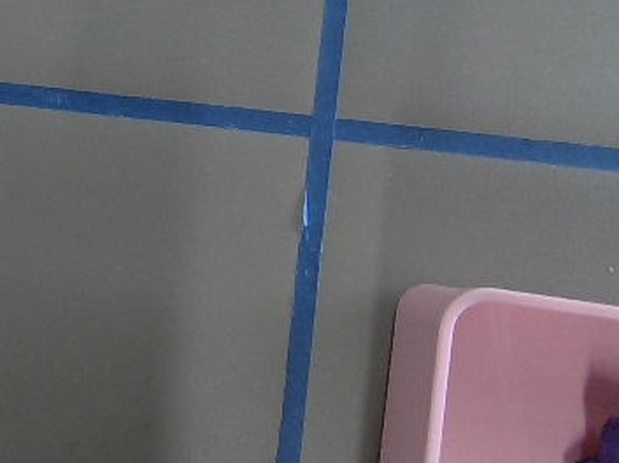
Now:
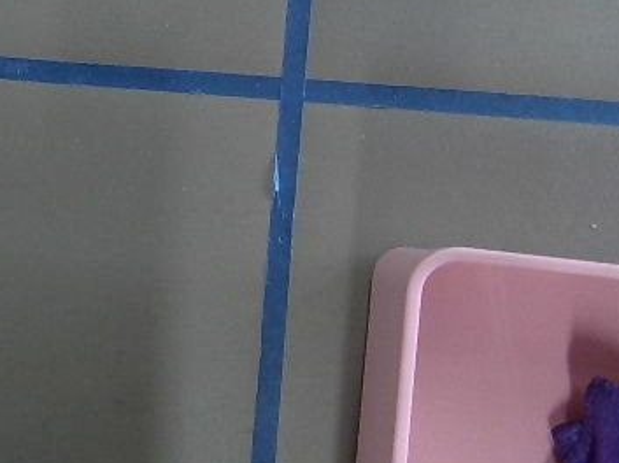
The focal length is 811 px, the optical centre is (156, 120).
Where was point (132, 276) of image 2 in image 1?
[162, 303]
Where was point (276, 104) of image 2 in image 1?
[306, 141]
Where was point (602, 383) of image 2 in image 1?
[618, 423]
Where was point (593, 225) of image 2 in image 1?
[611, 268]
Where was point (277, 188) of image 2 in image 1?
[306, 222]
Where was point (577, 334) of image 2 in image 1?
[594, 375]
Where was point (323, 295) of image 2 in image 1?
[347, 328]
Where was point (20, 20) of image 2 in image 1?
[61, 52]
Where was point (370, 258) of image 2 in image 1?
[395, 294]
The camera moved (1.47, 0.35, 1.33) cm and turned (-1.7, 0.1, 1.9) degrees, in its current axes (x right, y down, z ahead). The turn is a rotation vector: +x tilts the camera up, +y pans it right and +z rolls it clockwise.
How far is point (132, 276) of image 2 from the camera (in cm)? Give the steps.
In image 1: (162, 303)
Lens distortion: small
Without the rotation = (162, 303) rotated by (1.7, -0.1, -1.9) degrees = (166, 278)
Parallax in x = 166 - 132 = 34 px
Pixels from centre = 166 - 156 = 10 px
Depth = (focal length × move right - pixels from centre × move ahead) / parallax = (811 × 1.47 - 10 × 1.33) / 34 = (1192.17 - 13.3) / 34 = 1178.87 / 34 = 34.7 cm
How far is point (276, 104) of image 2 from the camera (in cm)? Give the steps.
In image 1: (306, 141)
Lens distortion: small
Without the rotation = (306, 141) rotated by (1.7, -0.1, -1.9) degrees = (305, 112)
Parallax in x = 305 - 276 = 29 px
Pixels from centre = 305 - 156 = 149 px
Depth = (focal length × move right - pixels from centre × move ahead) / parallax = (811 × 1.47 - 149 × 1.33) / 29 = (1192.17 - 198.17) / 29 = 994 / 29 = 34.3 cm
